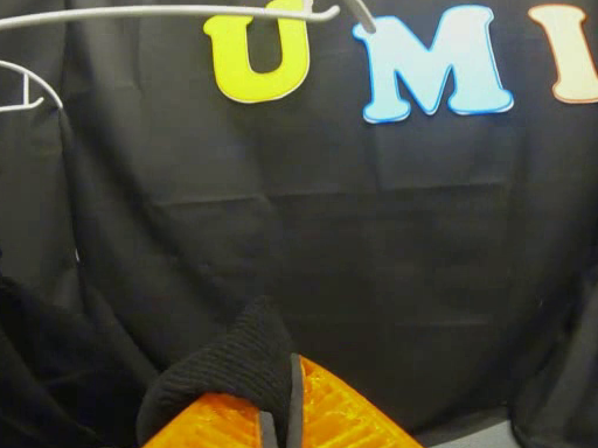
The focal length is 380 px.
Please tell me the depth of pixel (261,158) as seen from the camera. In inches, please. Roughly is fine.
35 in
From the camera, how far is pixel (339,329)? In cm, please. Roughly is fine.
90 cm
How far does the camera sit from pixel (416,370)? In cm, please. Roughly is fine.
88 cm
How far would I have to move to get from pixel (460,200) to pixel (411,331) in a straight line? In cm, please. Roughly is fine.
38 cm
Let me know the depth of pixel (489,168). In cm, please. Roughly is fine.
75 cm
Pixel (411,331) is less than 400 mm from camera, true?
no
